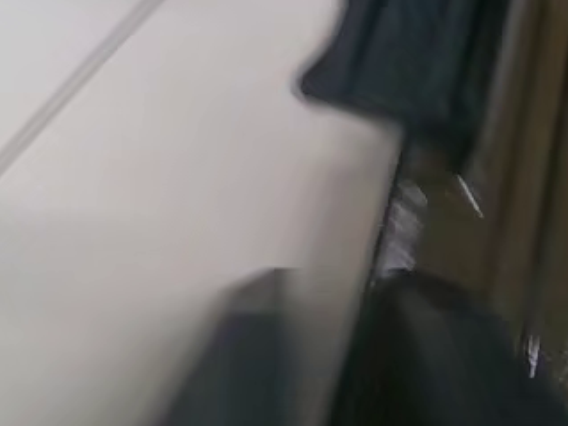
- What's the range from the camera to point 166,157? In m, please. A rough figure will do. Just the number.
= 0.11
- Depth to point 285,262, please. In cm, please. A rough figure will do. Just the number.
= 10
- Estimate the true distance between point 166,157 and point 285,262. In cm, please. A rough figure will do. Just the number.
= 3
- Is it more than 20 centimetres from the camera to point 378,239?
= nope
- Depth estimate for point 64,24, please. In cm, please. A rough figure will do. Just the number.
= 13
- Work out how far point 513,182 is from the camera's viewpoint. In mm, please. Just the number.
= 106
